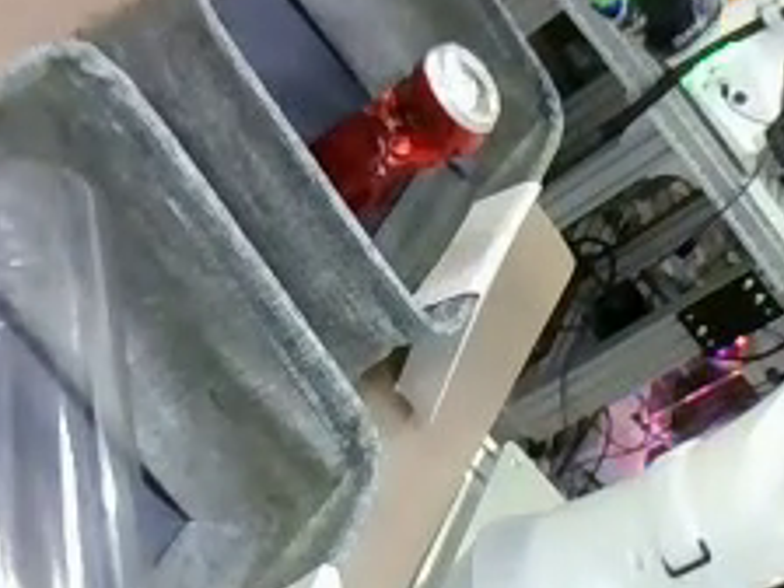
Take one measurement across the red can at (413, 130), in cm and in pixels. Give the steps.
True size ≈ 4.8 cm
Endpoints: (383, 92), (439, 164)
Size in pixels = sqrt((439 - 383)^2 + (164 - 92)^2) = 91 px
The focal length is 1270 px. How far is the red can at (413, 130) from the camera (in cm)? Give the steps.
Depth = focal length * true size / size in pixels = 1270 * 4.8 / 91 = 67.0 cm
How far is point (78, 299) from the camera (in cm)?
50.2
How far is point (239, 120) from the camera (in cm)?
53.6
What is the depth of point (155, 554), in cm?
51.5
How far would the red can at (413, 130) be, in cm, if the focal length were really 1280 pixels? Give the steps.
Depth = focal length * true size / size in pixels = 1280 * 4.8 / 91 = 67.5 cm
